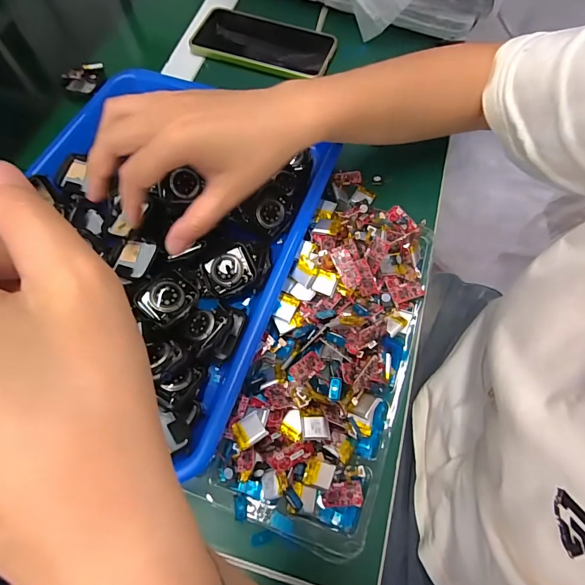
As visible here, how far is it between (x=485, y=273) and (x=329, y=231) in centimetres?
52.7

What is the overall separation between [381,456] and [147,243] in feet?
0.792

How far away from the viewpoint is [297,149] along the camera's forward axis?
0.843 ft

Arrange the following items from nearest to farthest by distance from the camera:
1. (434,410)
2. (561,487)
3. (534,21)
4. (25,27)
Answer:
(561,487) → (434,410) → (534,21) → (25,27)

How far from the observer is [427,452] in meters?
0.408

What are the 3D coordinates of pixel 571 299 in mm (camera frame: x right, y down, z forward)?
(175, 4, 234)

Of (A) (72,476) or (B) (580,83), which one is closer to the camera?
(A) (72,476)

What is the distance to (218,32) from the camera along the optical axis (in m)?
0.537

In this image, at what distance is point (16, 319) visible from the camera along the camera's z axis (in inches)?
3.54

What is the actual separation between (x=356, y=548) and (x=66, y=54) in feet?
6.199

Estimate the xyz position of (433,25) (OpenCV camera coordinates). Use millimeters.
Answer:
(159, -299, 419)

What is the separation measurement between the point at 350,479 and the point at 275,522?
0.187 feet

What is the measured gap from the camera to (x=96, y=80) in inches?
16.95

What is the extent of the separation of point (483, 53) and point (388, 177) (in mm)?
121

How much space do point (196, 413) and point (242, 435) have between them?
0.039 meters

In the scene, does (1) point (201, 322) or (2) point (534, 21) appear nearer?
(1) point (201, 322)

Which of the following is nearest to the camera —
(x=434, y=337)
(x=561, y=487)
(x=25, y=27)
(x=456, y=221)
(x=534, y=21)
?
(x=561, y=487)

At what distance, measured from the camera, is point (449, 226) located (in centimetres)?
65.8

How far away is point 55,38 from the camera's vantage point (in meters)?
1.423

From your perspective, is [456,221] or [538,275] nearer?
[538,275]

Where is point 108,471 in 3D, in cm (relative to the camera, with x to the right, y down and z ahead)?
(-4.3, 4.2, 8.9)

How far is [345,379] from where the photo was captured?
0.263 m

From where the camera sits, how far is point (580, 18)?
1.039m
